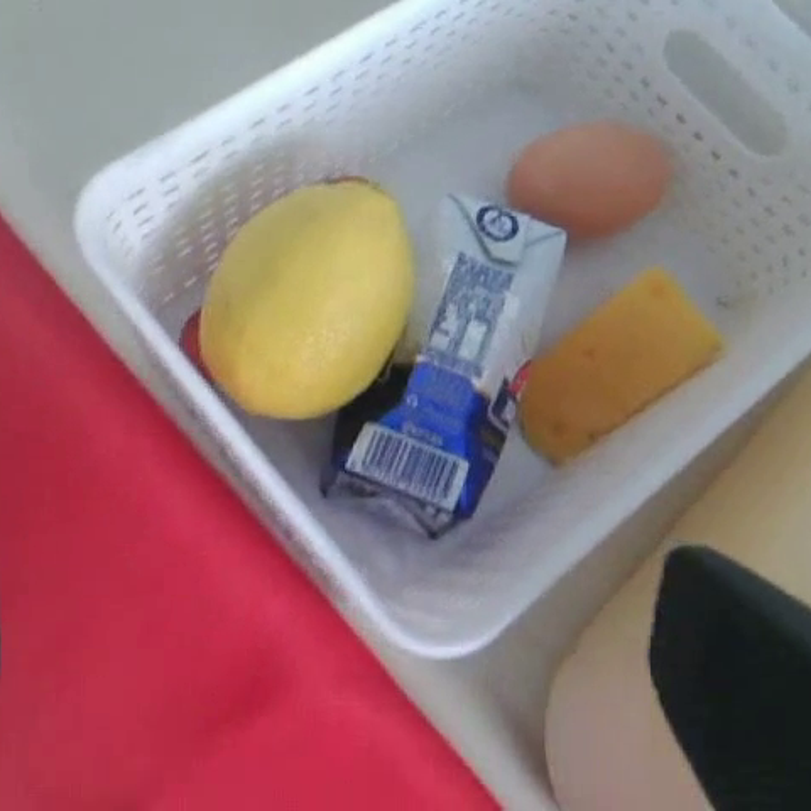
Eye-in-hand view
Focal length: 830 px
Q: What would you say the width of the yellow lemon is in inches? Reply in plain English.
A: To grasp the yellow lemon, the gripper must open about 2.1 inches.
